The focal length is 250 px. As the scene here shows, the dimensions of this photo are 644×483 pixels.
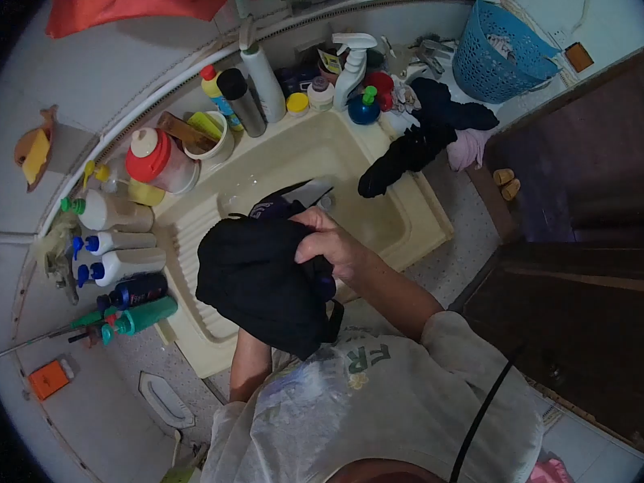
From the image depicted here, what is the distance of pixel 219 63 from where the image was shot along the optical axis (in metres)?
0.426

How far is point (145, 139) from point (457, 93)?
0.991m

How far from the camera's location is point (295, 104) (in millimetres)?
566

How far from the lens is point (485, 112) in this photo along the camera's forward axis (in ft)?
1.894

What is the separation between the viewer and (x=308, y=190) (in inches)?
21.79

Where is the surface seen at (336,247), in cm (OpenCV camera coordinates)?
(1.5, 0.6, 26.3)

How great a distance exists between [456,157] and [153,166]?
2.687 ft

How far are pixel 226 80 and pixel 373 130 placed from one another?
1.246 ft

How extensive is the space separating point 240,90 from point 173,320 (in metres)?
0.598

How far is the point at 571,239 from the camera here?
1.233 metres

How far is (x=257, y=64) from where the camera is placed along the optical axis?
37.4 cm

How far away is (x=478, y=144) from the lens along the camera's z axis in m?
0.624

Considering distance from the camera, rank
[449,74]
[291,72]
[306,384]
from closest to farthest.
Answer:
[306,384] < [291,72] < [449,74]

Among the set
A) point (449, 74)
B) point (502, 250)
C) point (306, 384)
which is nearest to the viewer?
point (306, 384)

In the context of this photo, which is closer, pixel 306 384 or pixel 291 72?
pixel 306 384

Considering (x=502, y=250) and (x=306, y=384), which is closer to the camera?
(x=306, y=384)

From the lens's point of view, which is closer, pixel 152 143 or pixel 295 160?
pixel 152 143

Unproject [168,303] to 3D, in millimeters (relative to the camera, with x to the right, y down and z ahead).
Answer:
(-402, 160, 542)

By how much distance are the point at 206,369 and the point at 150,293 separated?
0.263 m

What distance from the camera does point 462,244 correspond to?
131.0cm

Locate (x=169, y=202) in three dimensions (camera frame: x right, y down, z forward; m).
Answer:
(-0.424, -0.105, 0.589)

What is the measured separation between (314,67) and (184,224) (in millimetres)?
551

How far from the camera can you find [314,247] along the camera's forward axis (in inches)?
10.01
